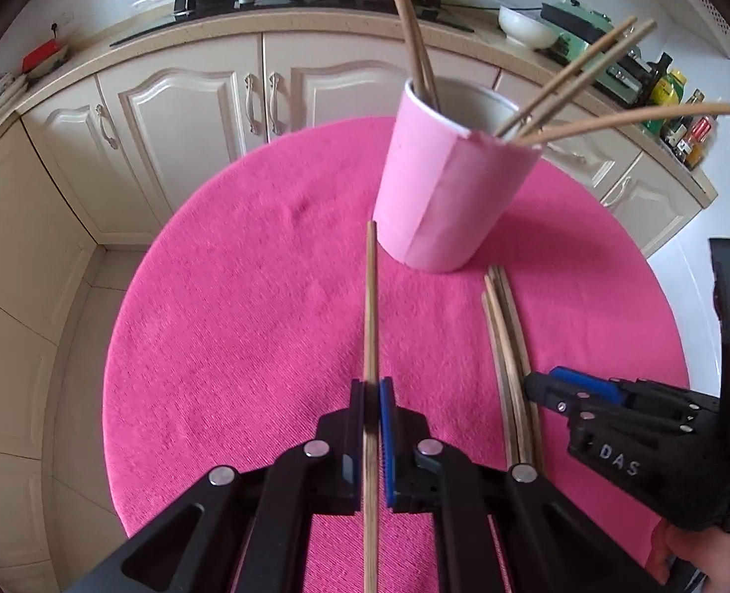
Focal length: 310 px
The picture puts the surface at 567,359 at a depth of 0.187m.
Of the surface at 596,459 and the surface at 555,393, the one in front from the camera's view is the surface at 596,459.
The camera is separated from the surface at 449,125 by 0.114m.
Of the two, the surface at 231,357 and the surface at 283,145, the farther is the surface at 283,145.
